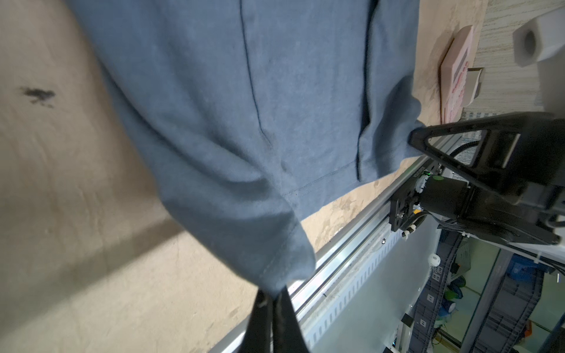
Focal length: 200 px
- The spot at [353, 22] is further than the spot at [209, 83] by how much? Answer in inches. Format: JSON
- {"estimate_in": 2.6}
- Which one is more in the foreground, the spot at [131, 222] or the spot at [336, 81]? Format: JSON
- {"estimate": "spot at [131, 222]"}
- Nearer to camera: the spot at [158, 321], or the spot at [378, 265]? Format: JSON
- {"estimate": "spot at [158, 321]"}
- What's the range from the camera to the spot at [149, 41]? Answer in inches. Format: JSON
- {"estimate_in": 3.0}
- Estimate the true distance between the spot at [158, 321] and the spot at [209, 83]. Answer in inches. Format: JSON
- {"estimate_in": 5.3}
